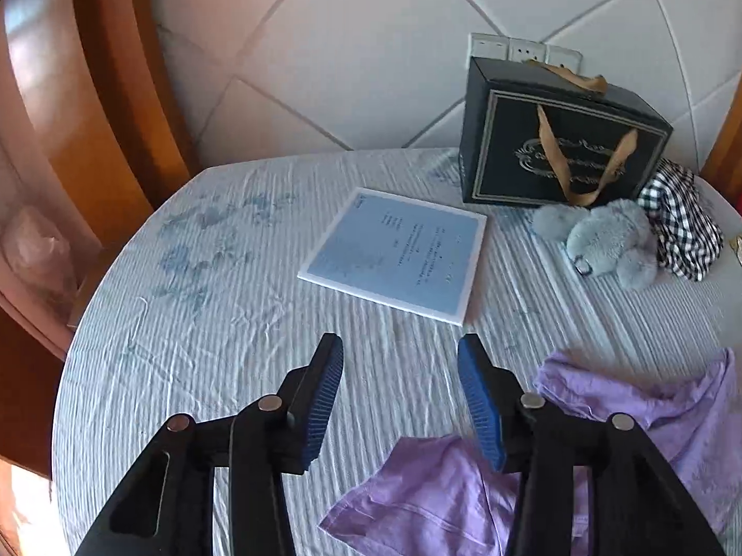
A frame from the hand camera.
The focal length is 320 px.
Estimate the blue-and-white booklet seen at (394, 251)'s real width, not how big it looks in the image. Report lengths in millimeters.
188 millimeters

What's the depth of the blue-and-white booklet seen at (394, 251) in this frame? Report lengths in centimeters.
37.7 centimeters

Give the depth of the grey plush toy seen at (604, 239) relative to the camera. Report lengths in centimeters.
31.3 centimeters

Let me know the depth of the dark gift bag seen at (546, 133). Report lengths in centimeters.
30.9 centimeters

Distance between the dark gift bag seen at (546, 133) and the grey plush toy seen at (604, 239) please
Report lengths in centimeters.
13.7 centimeters

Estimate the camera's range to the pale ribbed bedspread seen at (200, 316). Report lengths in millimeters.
323 millimeters

